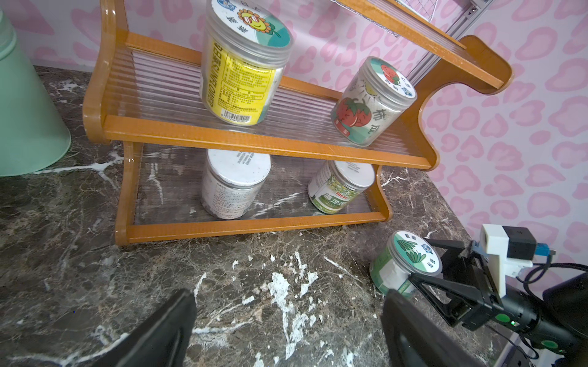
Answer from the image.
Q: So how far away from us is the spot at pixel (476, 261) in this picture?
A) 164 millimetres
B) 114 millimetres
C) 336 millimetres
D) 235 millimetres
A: C) 336 millimetres
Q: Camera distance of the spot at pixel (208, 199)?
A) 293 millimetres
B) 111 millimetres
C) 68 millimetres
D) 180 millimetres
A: A) 293 millimetres
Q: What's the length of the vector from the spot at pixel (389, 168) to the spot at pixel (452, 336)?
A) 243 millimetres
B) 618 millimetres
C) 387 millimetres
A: C) 387 millimetres
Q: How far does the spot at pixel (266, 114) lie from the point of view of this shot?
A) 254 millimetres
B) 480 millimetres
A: A) 254 millimetres
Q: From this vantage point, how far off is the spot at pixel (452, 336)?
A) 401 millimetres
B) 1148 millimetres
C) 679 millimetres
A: A) 401 millimetres
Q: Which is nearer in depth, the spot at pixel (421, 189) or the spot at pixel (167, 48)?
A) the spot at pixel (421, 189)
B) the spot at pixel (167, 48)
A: B) the spot at pixel (167, 48)
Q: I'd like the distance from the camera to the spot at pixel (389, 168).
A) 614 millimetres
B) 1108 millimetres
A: A) 614 millimetres
